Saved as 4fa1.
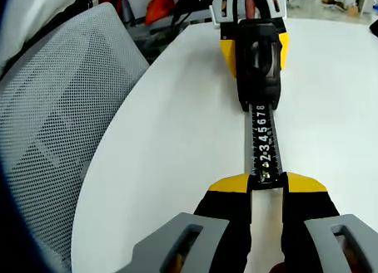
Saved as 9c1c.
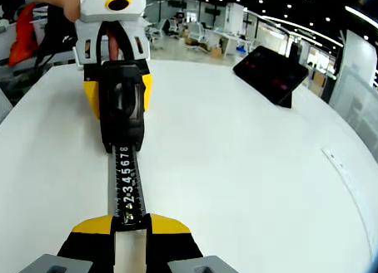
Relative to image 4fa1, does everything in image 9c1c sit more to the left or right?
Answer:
Left
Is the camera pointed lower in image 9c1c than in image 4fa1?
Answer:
No
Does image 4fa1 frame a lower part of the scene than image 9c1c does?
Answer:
Yes
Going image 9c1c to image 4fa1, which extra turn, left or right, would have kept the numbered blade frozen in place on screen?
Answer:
Right
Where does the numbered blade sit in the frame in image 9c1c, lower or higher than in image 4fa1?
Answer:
Lower
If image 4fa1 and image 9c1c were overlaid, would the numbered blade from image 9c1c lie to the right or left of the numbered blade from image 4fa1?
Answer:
Left
